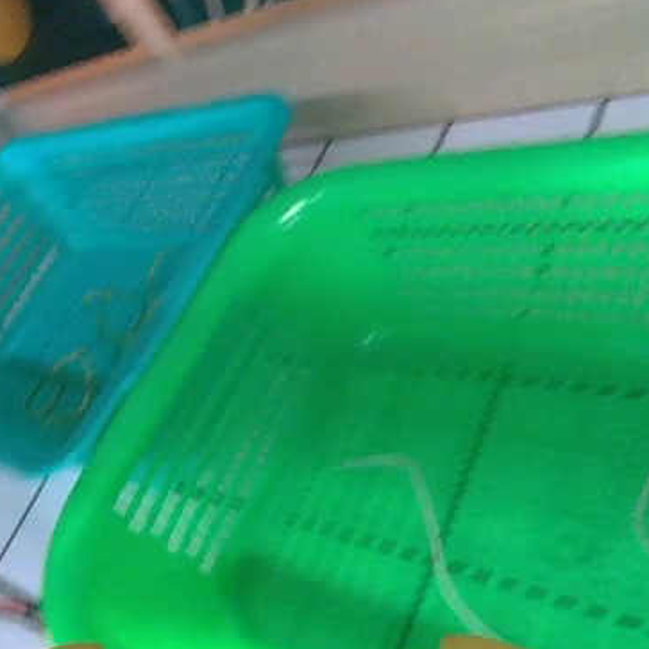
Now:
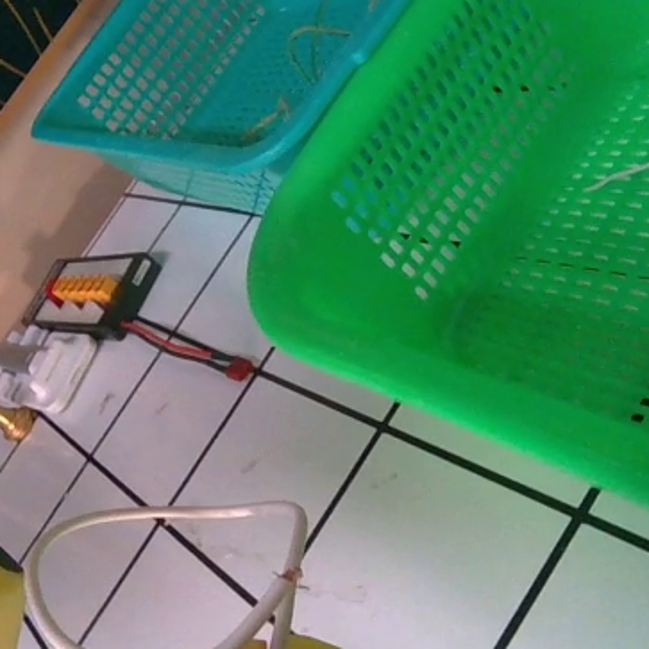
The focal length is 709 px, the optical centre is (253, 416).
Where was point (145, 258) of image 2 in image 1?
out of view
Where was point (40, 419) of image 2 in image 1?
out of view
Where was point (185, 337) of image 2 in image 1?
[1, 581]
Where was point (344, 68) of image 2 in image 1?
[116, 395]
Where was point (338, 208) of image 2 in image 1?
[120, 516]
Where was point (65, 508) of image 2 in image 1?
out of view
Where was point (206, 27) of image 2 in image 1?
[8, 265]
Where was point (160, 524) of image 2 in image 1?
out of view
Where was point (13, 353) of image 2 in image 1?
out of view
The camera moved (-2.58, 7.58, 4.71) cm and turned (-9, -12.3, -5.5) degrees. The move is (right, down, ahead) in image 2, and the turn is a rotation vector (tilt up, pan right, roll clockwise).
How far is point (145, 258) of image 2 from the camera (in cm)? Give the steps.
Match in image 1: out of view, so can't triangulate
Estimated depth ≈ 51.9 cm
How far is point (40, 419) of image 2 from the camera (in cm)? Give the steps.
Match in image 1: out of view, so can't triangulate
Estimated depth ≈ 54.0 cm
